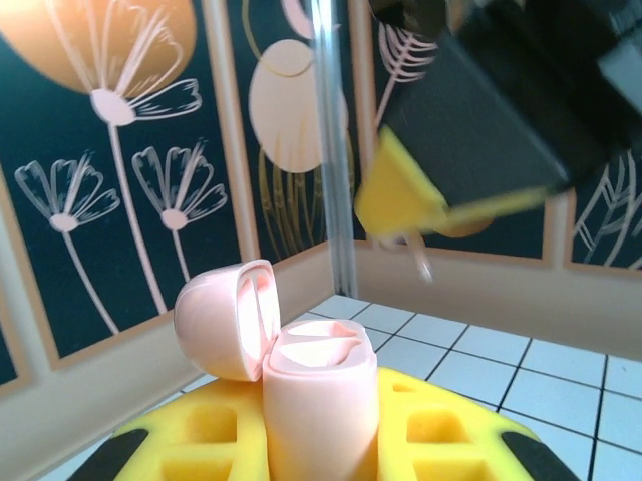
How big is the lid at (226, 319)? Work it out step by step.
Physical size ~ 2.0 cm
Edges: (220, 268), (234, 379)
Size in the image = sqrt((234 - 220)**2 + (379 - 268)**2) = 112 px
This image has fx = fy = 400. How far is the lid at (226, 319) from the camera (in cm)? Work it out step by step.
Distance = focal length * physical size / size in the image = 400 * 2.0 / 112 = 7.1 cm
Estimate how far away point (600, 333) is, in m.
0.640
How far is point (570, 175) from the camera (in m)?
0.113
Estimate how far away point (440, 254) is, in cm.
78.2
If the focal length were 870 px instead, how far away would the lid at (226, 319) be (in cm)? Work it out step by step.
Distance = focal length * physical size / size in the image = 870 * 2.0 / 112 = 15.5 cm
